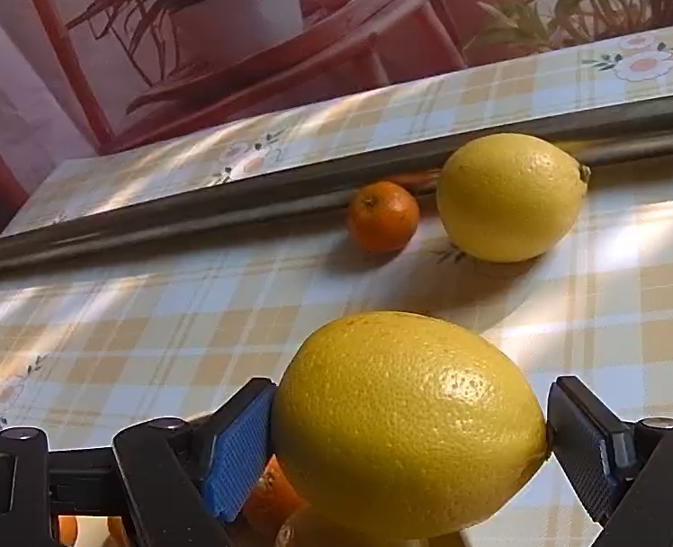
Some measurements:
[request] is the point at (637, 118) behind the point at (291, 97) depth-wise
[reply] no
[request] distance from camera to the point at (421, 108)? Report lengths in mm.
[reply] approx. 421 millimetres
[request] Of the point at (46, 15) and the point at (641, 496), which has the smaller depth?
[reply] the point at (641, 496)
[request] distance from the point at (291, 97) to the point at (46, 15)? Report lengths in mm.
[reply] approx. 287 millimetres
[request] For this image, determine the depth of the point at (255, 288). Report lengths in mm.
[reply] approx. 355 millimetres
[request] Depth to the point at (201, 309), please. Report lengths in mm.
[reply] approx. 363 millimetres
